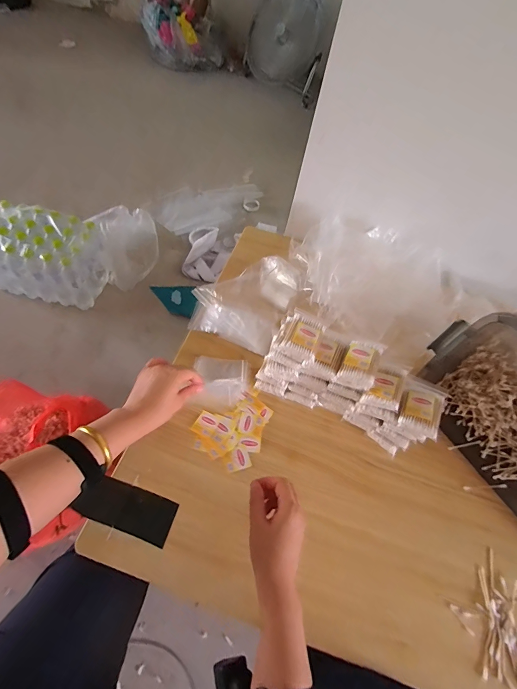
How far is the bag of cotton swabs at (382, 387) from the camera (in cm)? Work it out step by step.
Opposite edges: (388, 367), (378, 408)
Real span ≈ 7.0 cm
Span in the image = √((388 - 378)² + (408 - 367)²) = 42 px
Focal length ≈ 340 px
Distance from the camera = focal length · real span / span in the image = 340 · 7.0 / 42 = 56.7 cm
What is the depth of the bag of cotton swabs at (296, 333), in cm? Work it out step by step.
Opposite edges: (308, 314), (287, 358)
Real span ≈ 8.4 cm
Span in the image = √((308 - 287)² + (358 - 314)²) = 49 px
Distance from the camera = focal length · real span / span in the image = 340 · 8.4 / 49 = 58.3 cm
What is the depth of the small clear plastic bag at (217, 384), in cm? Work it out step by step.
Opposite edges: (193, 367), (248, 367)
Real span ≈ 10.4 cm
Span in the image = 248 - 193 = 55 px
Distance from the camera = focal length · real span / span in the image = 340 · 10.4 / 55 = 64.3 cm
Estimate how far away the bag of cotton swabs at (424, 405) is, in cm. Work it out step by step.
Opposite edges: (432, 386), (419, 440)
Real span ≈ 9.1 cm
Span in the image = √((432 - 419)² + (440 - 386)²) = 56 px
Distance from the camera = focal length · real span / span in the image = 340 · 9.1 / 56 = 55.2 cm
